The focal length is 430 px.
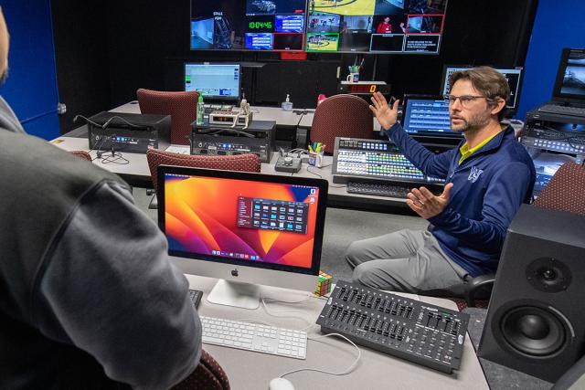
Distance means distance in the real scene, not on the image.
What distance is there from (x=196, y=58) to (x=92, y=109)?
5.24 ft

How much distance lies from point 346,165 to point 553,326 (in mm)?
1469

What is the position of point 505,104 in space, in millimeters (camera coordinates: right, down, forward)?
(988, -421, 2004)

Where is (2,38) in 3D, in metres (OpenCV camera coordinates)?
(-0.39, -0.21, 0.59)

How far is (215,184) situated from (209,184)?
0.02 m

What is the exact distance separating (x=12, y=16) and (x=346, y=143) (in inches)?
149

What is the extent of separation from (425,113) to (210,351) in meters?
2.23

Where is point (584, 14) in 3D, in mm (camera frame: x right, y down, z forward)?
(2668, -1654, 3938)

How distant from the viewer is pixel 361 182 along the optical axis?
232 centimetres

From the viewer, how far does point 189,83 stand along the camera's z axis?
13.5 ft

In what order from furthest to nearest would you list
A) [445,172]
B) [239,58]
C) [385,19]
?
[239,58] > [385,19] > [445,172]

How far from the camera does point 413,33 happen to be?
15.7 ft

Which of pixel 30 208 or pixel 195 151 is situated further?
pixel 195 151

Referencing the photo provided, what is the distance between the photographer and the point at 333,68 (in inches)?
191

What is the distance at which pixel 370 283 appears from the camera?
195 cm

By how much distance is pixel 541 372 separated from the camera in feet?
3.54

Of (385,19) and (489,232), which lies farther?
(385,19)

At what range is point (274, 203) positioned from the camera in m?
1.25

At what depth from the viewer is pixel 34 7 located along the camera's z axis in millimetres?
4547

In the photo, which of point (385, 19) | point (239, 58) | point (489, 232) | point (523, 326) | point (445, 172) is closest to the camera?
point (523, 326)

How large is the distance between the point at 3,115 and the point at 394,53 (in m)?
4.77

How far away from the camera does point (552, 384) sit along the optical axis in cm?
106

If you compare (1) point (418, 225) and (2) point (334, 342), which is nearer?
(2) point (334, 342)
